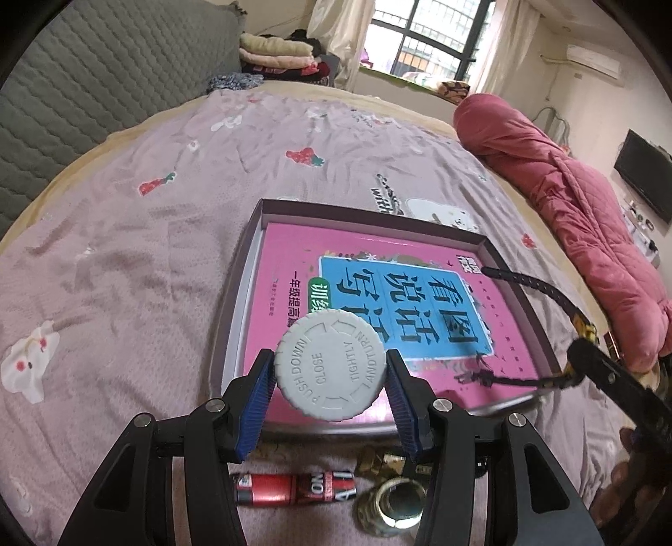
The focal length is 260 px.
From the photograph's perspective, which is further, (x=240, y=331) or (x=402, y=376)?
(x=240, y=331)

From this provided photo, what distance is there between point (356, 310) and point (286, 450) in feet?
0.419

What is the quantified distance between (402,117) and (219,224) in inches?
44.35

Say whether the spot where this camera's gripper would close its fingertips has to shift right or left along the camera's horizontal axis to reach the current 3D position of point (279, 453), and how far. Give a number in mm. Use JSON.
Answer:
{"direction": "left", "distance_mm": 31}

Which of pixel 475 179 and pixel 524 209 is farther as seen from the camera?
pixel 524 209

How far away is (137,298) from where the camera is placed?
0.584ft

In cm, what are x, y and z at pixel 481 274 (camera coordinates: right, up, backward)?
(19.4, 1.8, -29.7)

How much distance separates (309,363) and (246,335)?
0.318 feet

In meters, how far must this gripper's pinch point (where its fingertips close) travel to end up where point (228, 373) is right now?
0.074

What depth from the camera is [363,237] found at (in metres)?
0.293

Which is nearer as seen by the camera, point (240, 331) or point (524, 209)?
point (240, 331)

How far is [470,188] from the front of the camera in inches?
20.68

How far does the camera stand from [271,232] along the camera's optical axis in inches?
10.46

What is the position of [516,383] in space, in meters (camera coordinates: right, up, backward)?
(0.180, -0.093, -0.192)

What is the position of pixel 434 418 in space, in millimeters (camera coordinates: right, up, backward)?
(34, -43, -72)

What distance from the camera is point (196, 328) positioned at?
17.7 centimetres

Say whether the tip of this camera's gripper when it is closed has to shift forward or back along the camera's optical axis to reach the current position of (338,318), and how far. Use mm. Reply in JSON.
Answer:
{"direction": "back", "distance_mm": 20}

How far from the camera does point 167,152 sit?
1.143 feet

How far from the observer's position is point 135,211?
23.3 centimetres

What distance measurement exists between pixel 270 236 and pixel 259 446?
0.200 m

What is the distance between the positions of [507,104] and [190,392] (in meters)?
1.215

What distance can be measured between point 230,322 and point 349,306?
0.100m

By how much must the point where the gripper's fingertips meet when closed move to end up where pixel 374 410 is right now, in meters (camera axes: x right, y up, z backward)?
(0.029, -0.046, -0.027)

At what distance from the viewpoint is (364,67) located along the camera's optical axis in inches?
75.99

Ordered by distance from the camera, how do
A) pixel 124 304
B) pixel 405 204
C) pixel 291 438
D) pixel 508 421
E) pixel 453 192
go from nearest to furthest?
pixel 508 421 → pixel 291 438 → pixel 124 304 → pixel 405 204 → pixel 453 192

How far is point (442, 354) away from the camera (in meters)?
0.205

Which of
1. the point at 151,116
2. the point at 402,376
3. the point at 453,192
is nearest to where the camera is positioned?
the point at 402,376
